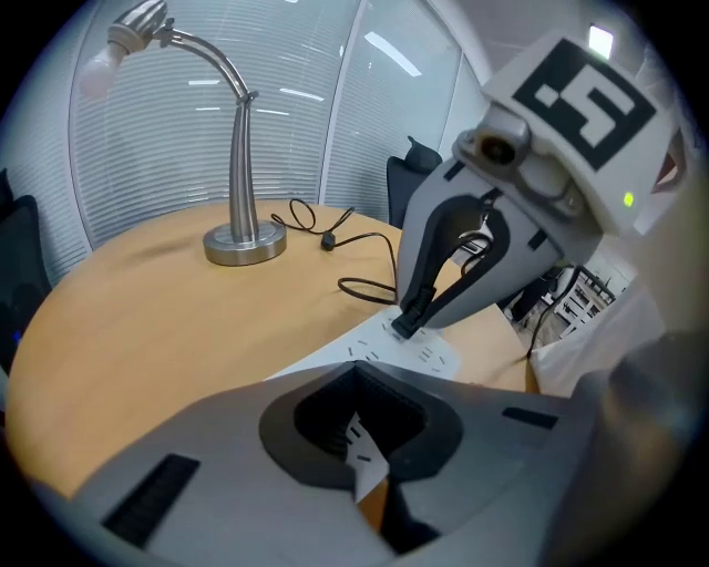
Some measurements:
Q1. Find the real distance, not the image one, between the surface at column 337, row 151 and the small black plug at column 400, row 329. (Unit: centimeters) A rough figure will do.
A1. 91 cm

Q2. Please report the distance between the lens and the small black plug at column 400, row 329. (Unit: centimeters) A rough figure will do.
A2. 13 cm

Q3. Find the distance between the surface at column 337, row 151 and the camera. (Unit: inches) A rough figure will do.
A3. 28 in

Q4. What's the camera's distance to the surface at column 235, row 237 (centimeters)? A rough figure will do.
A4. 23 cm

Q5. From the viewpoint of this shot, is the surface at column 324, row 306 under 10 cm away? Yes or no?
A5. no

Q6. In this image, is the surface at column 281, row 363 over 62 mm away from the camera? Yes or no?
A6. yes

